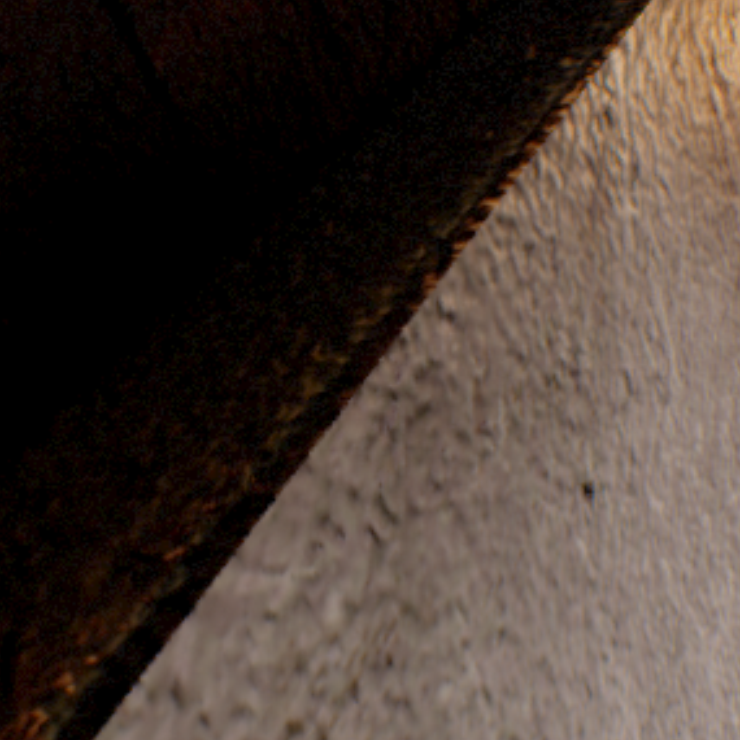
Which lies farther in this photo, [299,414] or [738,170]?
[738,170]

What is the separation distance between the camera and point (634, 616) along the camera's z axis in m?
1.16

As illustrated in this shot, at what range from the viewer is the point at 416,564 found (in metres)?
0.73

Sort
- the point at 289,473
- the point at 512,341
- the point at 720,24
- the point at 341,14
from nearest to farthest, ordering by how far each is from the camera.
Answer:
the point at 289,473
the point at 512,341
the point at 341,14
the point at 720,24

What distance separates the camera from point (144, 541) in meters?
0.60

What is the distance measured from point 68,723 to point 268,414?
285mm

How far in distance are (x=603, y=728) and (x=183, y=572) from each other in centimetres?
72

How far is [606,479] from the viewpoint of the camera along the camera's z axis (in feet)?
3.57

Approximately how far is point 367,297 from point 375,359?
120 mm

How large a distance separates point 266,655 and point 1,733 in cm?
18

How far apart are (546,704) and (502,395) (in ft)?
1.14

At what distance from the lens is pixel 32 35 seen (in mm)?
840

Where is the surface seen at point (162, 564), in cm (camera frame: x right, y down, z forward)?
(-15, 13, 56)

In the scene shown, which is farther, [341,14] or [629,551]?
[341,14]

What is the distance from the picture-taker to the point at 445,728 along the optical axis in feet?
2.51

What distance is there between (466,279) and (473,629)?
1.09ft

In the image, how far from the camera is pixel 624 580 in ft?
3.72

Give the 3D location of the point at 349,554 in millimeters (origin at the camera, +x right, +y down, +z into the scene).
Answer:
(-21, 142, 652)

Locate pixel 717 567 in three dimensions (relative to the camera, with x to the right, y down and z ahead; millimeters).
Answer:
(566, 328, 1488)

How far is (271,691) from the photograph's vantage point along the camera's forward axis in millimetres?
577

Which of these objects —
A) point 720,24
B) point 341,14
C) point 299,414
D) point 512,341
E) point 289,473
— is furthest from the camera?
point 720,24

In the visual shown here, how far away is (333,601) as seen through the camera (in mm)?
635

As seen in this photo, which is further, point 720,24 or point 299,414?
point 720,24
